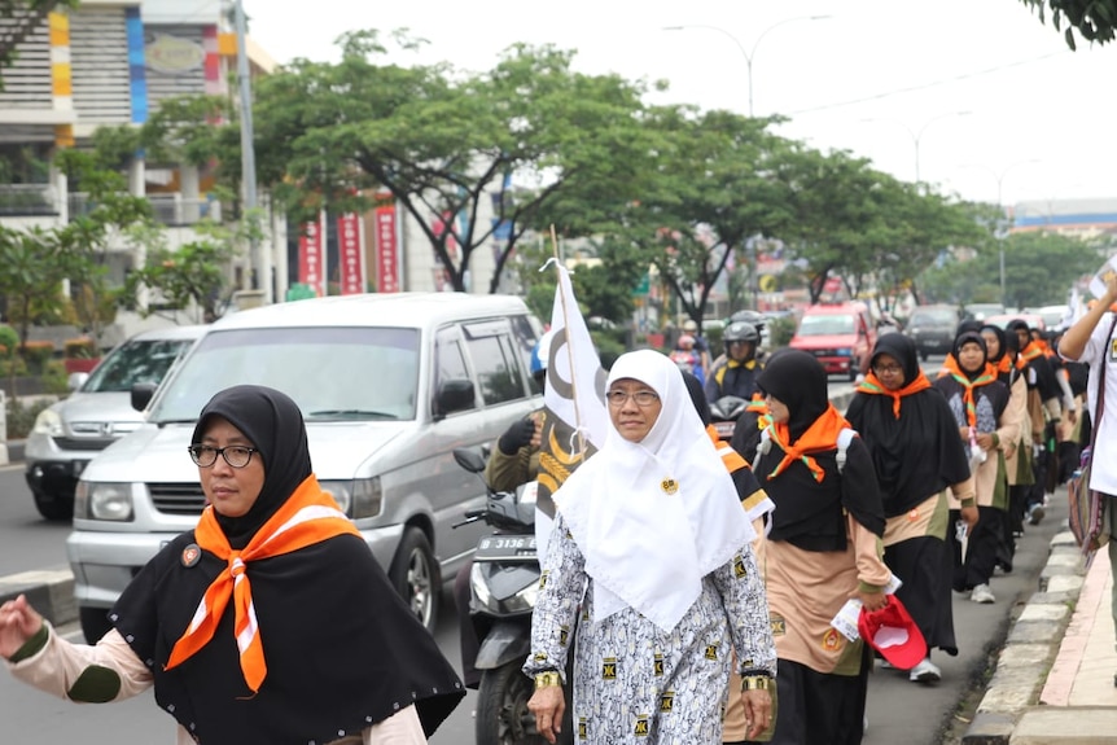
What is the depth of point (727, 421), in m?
10.047
